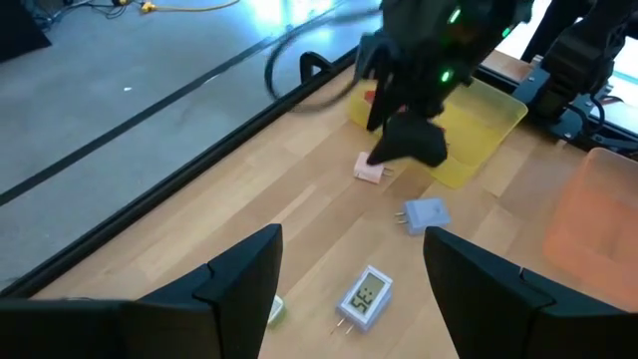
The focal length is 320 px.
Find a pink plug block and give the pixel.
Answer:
[371, 171]

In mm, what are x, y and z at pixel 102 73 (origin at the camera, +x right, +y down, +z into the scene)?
(-1383, -688, 2008)

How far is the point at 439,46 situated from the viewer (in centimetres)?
29.1

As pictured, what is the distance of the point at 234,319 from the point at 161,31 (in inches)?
106.50

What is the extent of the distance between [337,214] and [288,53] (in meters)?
1.888

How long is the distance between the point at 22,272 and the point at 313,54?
1.482 m

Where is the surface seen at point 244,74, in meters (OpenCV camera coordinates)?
(-0.479, -0.672, 1.997)

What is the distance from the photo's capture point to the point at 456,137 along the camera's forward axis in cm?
57.1

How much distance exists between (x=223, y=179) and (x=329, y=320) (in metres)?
0.270

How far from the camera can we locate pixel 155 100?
186.3 cm

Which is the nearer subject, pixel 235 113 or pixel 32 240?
pixel 32 240

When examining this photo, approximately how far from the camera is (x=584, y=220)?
0.477 meters

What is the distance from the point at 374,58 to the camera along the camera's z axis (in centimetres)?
31.7

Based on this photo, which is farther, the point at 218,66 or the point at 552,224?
the point at 218,66

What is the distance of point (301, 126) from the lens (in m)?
0.586

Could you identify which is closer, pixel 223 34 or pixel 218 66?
pixel 218 66

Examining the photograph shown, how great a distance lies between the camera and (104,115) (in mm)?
1795

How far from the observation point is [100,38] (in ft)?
7.305
